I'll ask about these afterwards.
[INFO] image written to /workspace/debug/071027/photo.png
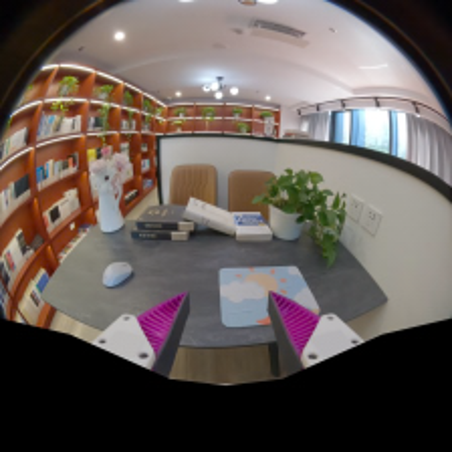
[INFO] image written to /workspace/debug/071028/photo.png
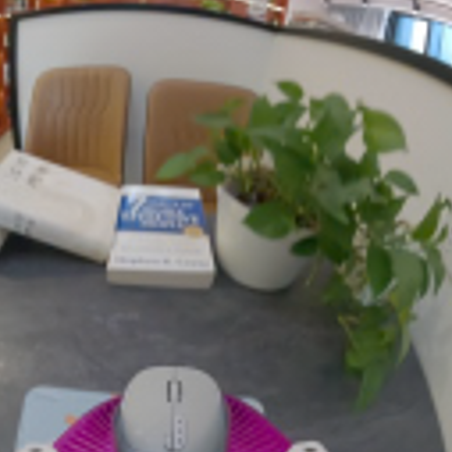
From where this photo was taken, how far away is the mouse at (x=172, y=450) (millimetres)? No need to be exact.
95
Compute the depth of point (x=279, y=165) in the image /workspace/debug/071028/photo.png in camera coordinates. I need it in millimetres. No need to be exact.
244
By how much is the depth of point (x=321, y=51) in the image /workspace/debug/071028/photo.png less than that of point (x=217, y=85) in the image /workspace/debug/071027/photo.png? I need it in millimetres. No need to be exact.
1315
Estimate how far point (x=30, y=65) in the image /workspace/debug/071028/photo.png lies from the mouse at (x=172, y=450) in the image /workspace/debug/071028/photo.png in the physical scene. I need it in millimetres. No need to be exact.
1482
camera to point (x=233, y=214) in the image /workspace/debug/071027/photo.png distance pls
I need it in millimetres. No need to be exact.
805
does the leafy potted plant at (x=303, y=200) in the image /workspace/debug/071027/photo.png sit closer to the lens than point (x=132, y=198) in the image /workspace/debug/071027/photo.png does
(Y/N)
Y
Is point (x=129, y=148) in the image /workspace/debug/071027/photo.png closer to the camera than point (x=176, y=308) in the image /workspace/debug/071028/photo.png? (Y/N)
N
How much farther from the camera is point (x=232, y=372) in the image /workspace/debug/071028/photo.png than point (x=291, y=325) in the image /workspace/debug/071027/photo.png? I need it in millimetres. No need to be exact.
232
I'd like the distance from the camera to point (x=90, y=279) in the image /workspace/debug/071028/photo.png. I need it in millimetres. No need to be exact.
382
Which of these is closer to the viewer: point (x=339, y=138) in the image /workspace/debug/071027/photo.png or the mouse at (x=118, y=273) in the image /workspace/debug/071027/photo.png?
mouse at (x=118, y=273) in the image /workspace/debug/071027/photo.png
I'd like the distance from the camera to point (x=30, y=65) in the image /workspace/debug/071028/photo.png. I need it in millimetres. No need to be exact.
1033
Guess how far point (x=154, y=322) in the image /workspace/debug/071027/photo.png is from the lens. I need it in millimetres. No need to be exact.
95
